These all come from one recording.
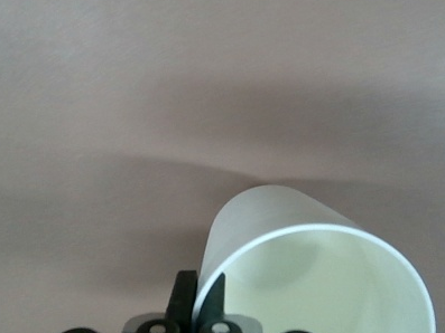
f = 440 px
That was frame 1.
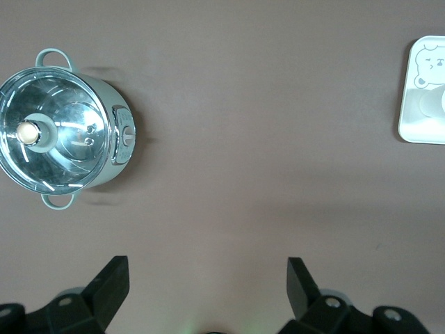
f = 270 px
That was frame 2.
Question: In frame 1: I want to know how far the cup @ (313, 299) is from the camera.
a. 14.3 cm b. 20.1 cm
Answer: b

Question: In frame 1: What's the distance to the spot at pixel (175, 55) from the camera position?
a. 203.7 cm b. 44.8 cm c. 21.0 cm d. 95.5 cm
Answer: c

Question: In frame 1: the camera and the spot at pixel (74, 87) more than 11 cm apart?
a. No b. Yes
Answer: b

